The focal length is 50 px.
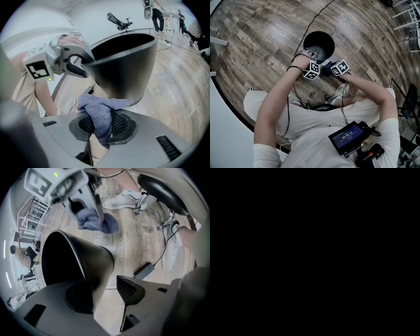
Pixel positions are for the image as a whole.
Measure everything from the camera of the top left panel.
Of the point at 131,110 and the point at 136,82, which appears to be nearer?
the point at 136,82

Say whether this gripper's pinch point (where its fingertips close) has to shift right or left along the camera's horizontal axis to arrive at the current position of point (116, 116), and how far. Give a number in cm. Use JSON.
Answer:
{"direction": "right", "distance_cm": 2.7}

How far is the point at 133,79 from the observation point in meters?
0.09

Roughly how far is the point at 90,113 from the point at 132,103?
7.83 inches

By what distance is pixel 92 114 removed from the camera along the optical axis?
0.07 metres

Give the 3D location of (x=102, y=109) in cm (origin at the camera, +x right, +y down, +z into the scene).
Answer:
(-0.3, 4.3, 7.4)

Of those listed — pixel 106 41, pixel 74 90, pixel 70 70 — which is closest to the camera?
pixel 70 70

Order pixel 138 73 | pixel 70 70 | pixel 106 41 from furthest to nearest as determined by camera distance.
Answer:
pixel 106 41
pixel 70 70
pixel 138 73

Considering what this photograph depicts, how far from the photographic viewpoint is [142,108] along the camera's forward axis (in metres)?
0.19

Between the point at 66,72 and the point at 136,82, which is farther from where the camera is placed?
the point at 66,72

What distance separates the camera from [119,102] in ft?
0.28

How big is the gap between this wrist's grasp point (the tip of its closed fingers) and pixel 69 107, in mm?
386

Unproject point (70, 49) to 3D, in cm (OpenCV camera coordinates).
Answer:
(-7.8, -7.7, 8.5)

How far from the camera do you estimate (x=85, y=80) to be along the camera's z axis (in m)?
0.54

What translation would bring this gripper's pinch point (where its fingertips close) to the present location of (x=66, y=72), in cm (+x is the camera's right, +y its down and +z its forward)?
(-11.8, -8.8, 3.1)

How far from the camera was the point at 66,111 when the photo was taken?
11.53 inches

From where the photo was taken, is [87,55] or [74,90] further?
[74,90]

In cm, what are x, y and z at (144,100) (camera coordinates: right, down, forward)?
(20.5, 9.1, 20.4)

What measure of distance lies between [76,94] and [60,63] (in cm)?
42.5

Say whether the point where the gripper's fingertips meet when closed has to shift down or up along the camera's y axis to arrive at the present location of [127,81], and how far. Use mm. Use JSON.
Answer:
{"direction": "up", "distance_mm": 57}

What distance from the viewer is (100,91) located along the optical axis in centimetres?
36.7

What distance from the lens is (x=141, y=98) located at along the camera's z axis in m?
0.21

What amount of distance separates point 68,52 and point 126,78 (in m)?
0.14

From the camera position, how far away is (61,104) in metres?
0.48

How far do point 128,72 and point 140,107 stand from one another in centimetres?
22.5

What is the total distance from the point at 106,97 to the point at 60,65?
11.26 inches

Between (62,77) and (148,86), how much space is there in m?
1.44
